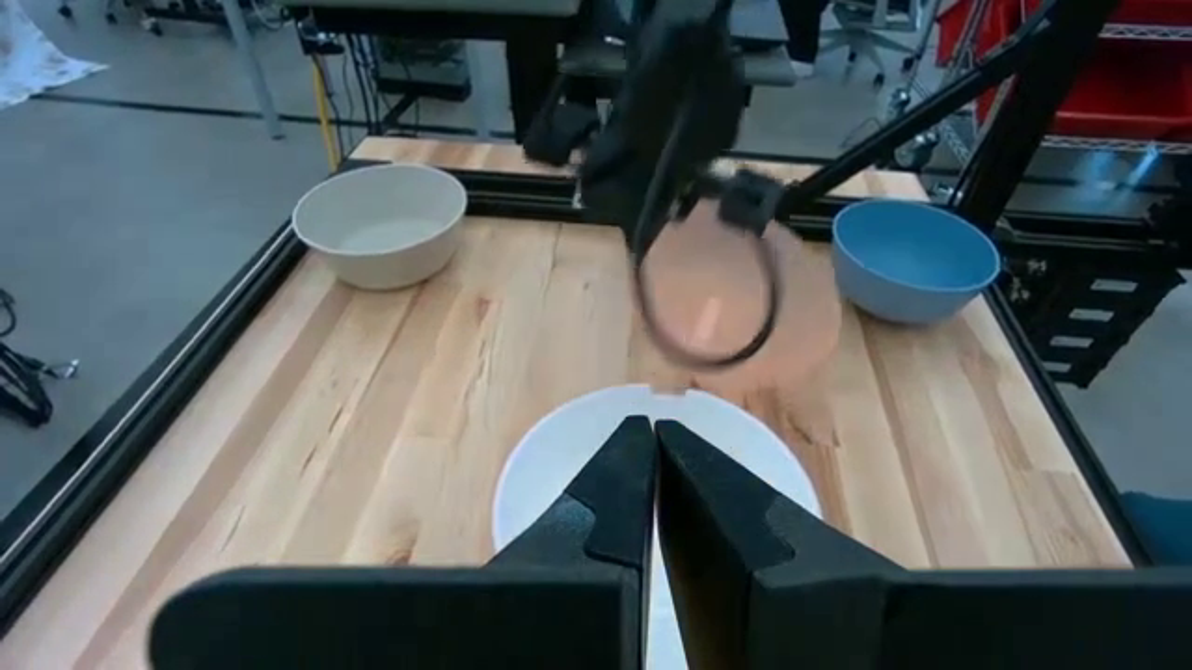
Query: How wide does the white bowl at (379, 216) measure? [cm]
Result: About 16.1cm.
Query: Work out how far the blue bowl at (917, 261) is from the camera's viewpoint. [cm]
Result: Its depth is about 61.9cm.
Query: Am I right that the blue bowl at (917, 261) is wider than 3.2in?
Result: Yes.
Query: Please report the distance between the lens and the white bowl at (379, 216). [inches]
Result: That's 26.5in.
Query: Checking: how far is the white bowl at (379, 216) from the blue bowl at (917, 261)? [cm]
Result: Looks like 58.0cm.
